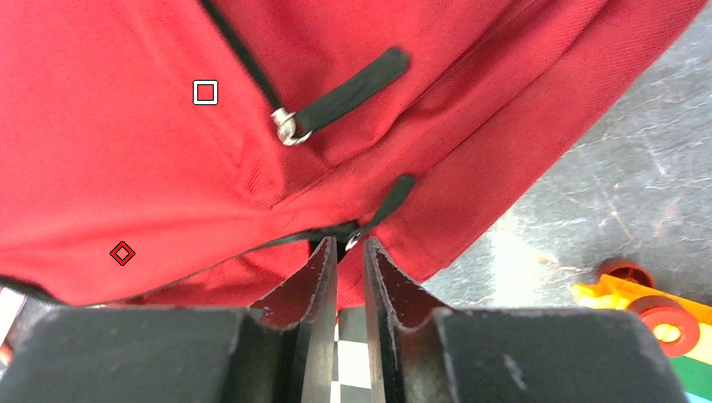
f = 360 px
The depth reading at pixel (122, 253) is 8 inches.
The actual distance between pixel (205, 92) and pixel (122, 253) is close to 5 inches.
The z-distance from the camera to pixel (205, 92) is 7 inches.
